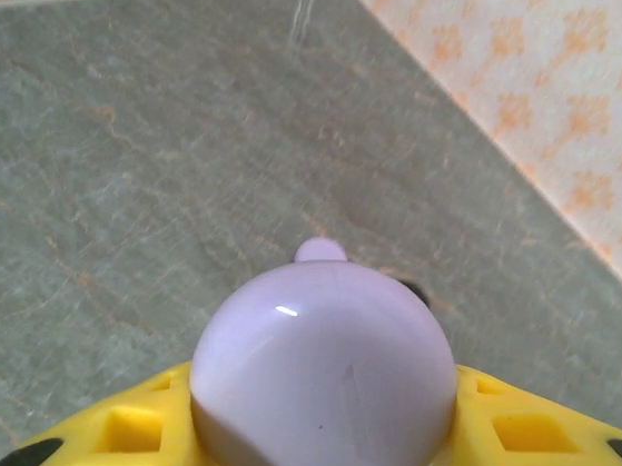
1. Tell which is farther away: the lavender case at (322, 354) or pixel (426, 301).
When the lavender case at (322, 354) and pixel (426, 301) are compared by camera distance, the farther is pixel (426, 301).
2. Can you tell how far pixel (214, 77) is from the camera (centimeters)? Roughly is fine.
The depth of pixel (214, 77) is 50 cm.
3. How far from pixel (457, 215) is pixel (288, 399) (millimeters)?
The estimated distance from pixel (457, 215) to pixel (288, 399) is 460 mm.
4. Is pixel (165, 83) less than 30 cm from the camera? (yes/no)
No.
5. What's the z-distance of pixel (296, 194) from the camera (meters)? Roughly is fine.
Seen from the camera, pixel (296, 194) lies at a depth of 0.45 m.
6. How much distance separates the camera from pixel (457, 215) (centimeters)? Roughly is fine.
Pixel (457, 215) is at a depth of 49 cm.
